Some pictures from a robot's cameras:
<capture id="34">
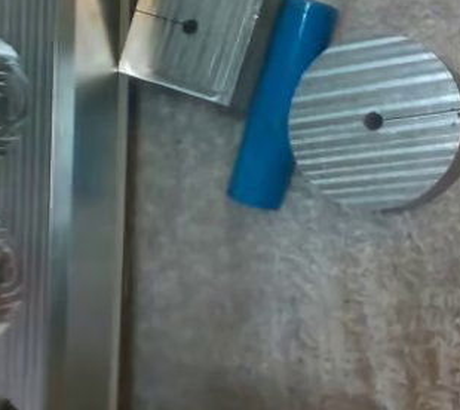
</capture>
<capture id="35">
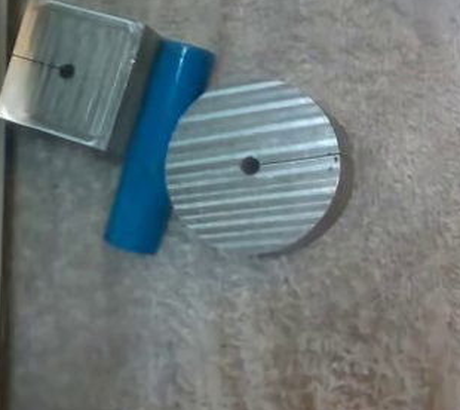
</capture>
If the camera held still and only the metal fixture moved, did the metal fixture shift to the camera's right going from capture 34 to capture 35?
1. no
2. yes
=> 1. no
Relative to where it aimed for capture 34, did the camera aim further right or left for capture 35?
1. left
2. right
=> 2. right
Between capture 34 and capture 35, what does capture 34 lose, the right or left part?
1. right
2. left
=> 1. right
